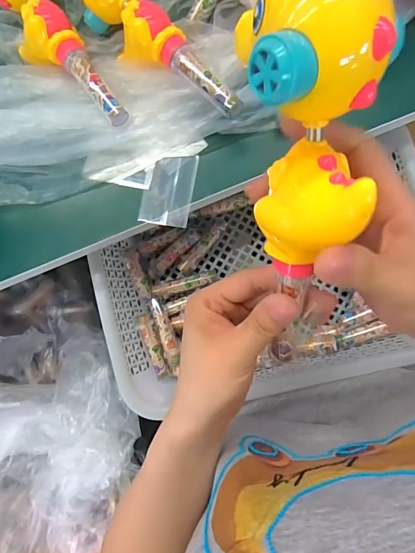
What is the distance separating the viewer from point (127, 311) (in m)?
0.438

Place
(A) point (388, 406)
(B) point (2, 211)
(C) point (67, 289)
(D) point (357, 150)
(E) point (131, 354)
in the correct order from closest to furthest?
1. (D) point (357, 150)
2. (A) point (388, 406)
3. (B) point (2, 211)
4. (E) point (131, 354)
5. (C) point (67, 289)

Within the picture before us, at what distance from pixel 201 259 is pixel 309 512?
30.2 cm

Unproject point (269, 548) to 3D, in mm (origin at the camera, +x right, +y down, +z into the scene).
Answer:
(31, 137, 183)

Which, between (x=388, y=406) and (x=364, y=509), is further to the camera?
(x=388, y=406)

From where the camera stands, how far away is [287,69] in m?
0.123

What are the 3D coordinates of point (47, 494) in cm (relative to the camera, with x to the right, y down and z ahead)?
(-25.0, 34.2, 56.9)

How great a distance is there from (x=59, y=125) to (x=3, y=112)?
5.6cm

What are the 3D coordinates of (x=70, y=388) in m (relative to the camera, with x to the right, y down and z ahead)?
(-0.214, 0.176, 0.568)

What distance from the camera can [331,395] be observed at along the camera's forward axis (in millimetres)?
358

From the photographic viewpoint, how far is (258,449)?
0.279 metres

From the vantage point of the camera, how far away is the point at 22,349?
595 mm

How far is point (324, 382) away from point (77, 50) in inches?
15.44

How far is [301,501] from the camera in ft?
0.666

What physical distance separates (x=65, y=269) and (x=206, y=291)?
482 mm

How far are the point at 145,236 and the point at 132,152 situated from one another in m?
0.148

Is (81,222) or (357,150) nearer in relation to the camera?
(357,150)

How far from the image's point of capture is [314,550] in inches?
7.00

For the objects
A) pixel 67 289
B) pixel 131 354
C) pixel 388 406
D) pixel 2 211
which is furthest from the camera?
pixel 67 289

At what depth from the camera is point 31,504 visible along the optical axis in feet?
1.928

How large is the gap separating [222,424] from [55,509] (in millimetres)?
479

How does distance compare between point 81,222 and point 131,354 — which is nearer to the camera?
point 81,222

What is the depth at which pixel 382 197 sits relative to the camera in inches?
7.27
